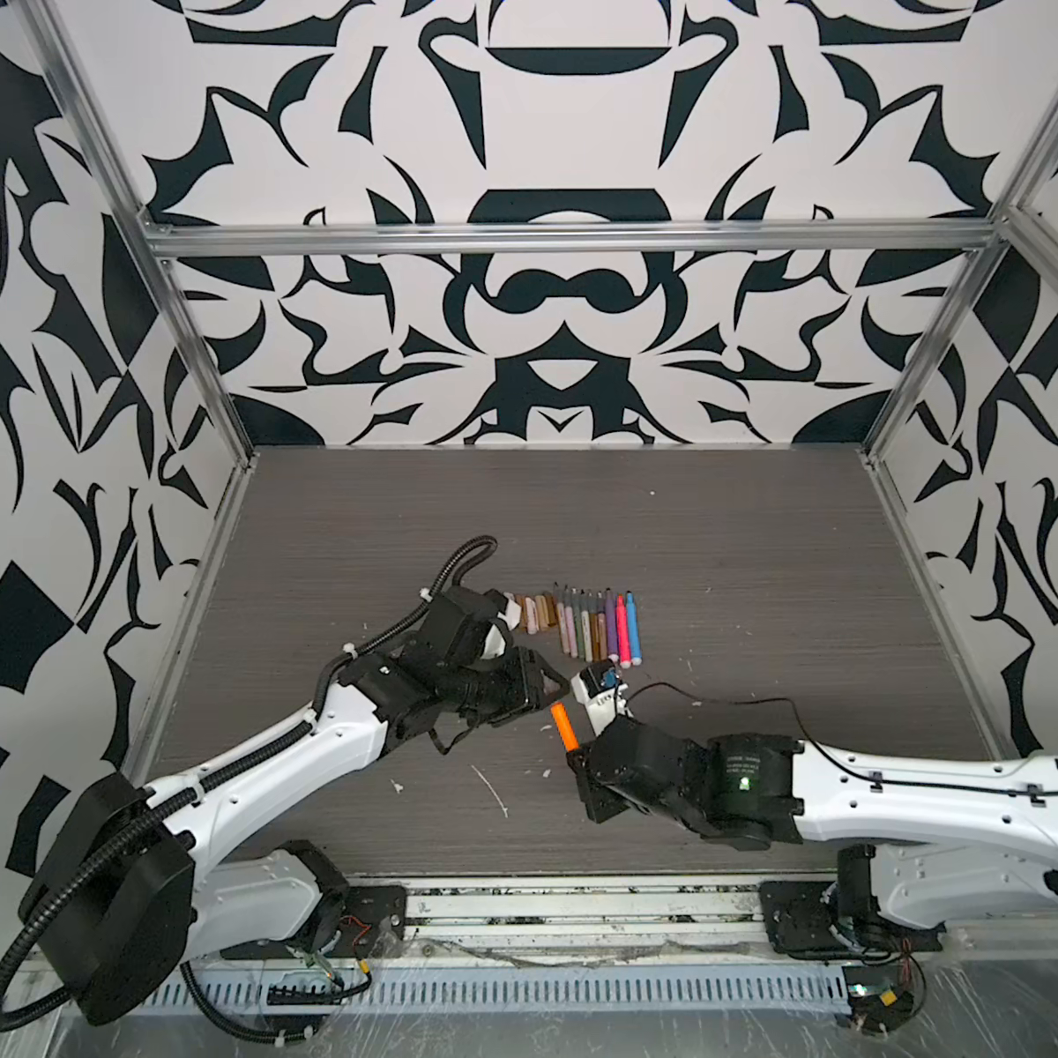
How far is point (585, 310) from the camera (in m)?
1.062
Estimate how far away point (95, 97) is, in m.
0.826
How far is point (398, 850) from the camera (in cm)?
81.3
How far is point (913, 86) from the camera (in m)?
0.821
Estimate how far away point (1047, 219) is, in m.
0.880
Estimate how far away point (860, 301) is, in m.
1.057
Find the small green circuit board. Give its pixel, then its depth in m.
(881, 1009), 0.711 m
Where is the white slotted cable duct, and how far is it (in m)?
(397, 989), 0.712 m
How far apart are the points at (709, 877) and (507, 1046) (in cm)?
28.2
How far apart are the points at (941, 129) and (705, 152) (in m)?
0.300
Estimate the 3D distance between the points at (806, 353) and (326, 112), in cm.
81.1
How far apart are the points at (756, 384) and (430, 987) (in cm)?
100.1
